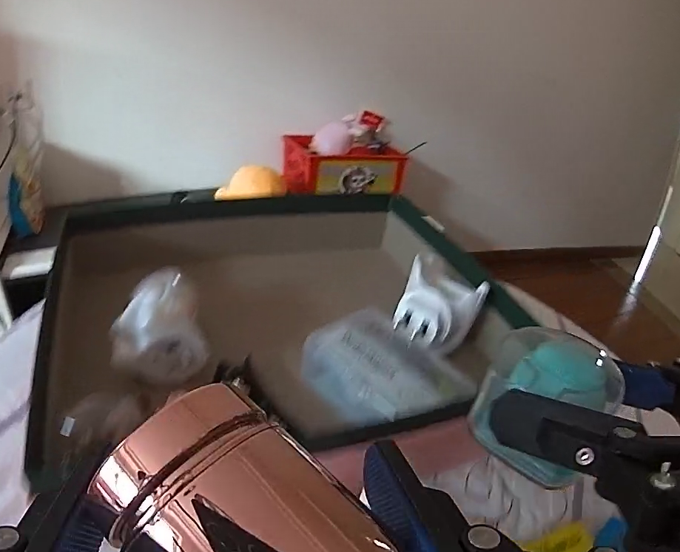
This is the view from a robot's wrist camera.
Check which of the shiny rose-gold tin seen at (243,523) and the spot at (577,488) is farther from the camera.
The spot at (577,488)

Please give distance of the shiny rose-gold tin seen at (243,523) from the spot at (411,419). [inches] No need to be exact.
5in

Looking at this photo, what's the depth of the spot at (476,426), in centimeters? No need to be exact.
15cm

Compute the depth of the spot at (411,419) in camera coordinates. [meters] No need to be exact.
0.19m

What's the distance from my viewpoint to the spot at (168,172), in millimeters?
1268mm

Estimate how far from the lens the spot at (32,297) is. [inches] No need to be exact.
35in

